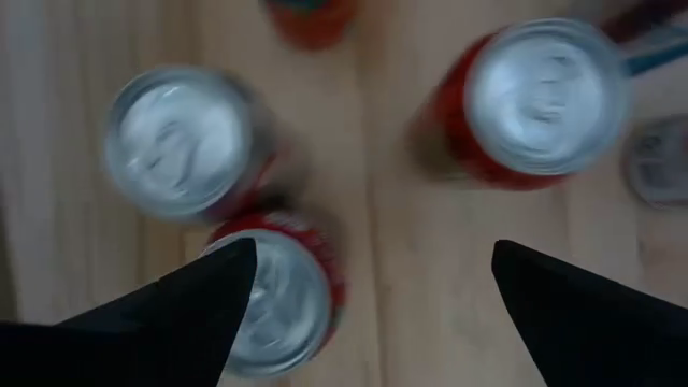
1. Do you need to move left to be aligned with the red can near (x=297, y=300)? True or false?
true
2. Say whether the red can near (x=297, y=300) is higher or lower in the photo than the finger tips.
lower
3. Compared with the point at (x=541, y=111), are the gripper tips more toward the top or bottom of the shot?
bottom
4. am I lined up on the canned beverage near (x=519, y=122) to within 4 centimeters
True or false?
false
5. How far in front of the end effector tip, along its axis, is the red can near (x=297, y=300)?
roughly 0.8 centimeters
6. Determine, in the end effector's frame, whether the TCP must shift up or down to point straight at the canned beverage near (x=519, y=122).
up
